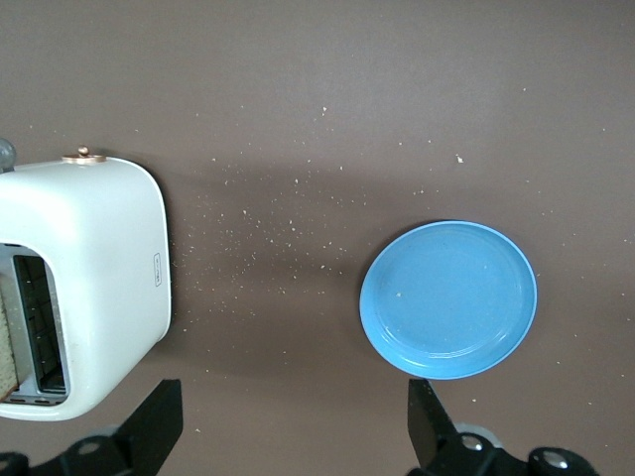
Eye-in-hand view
1. To turn away from the toaster at [84, 272], should the wrist camera pan left or right?
Right.
2. In a left-to-right scan of the image, is the round blue plate at [448, 299] met before or after the midpoint?
After.
3. If you stood in front of the camera facing into its lens, which hand would be on the side of the toaster at [84, 272]: right or left?
Right.
